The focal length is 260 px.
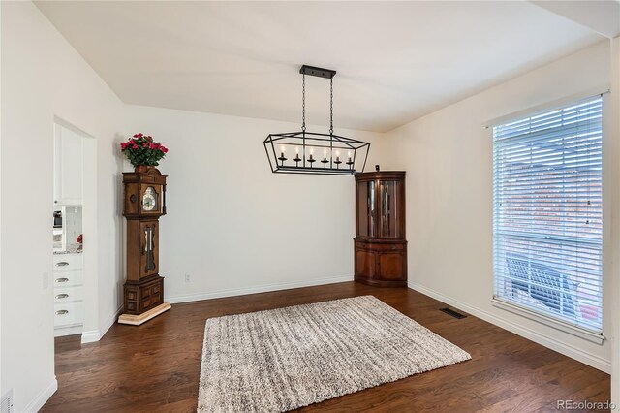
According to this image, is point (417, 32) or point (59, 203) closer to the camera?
point (417, 32)

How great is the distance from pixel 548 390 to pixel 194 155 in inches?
185

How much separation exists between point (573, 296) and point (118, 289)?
5110 millimetres

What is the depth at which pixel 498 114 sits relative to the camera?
3.16 meters

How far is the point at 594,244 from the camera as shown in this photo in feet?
7.73

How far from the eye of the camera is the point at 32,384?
71.4 inches

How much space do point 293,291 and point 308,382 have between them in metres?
2.33

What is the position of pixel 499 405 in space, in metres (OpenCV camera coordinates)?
(1.38, 1.45, 1.91)

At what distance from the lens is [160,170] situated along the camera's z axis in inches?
153

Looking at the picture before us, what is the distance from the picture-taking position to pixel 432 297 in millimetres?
4121

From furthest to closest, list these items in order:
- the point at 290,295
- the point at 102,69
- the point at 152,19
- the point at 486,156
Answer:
1. the point at 290,295
2. the point at 486,156
3. the point at 102,69
4. the point at 152,19

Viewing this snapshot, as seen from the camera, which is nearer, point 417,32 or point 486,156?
point 417,32

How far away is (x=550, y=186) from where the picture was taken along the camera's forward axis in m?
2.68

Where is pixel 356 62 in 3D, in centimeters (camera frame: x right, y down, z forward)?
(46, -142, 260)

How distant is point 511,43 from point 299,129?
3044 millimetres

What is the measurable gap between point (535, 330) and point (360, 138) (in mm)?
3774

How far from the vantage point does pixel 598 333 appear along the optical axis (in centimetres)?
232

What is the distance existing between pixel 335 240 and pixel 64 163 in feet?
13.1

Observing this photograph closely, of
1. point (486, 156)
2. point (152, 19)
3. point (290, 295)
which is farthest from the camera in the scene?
point (290, 295)

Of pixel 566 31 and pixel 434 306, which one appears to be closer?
pixel 566 31

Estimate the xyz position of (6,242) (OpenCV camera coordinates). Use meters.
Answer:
(-1.84, 0.22, 1.59)

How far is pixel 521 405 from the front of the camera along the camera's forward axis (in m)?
1.91

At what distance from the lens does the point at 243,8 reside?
1858 mm
